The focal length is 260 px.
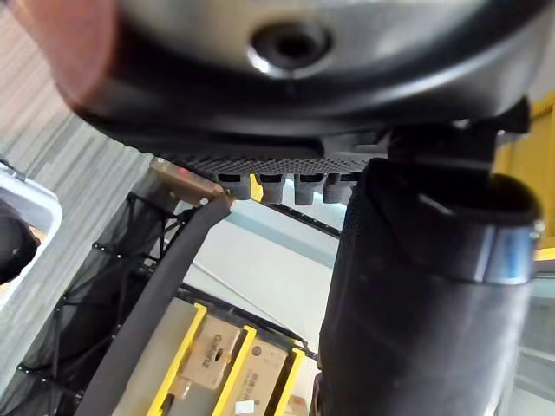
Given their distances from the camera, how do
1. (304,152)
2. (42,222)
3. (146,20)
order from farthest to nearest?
(42,222) → (304,152) → (146,20)

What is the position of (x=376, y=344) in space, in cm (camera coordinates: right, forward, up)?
(1.9, 5.6, -2.6)

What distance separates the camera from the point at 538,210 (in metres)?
0.046

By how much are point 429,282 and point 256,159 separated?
5.2 centimetres

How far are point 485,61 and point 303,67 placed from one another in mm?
29

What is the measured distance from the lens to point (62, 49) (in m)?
0.042

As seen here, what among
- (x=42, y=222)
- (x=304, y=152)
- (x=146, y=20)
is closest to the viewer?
(x=146, y=20)

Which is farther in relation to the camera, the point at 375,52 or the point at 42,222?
the point at 42,222

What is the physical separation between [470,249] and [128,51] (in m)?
0.067

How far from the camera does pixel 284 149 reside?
0.206 feet

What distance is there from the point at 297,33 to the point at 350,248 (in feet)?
0.145

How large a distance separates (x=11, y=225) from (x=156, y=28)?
0.447 meters

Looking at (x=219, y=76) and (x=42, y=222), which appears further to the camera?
(x=42, y=222)

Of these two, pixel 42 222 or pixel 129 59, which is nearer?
pixel 129 59

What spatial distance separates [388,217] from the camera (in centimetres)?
5.3

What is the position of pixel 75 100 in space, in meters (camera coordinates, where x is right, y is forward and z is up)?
(-0.041, 0.050, 0.024)

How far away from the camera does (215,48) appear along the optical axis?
0.041 meters

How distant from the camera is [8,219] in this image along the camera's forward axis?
32.0 centimetres

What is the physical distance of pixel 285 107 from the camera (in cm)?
4.8

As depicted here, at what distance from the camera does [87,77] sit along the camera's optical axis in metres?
0.046

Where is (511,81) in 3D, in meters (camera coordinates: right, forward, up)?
(0.038, 0.044, 0.024)

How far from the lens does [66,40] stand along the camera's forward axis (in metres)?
0.041

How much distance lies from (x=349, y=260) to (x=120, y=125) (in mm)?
58
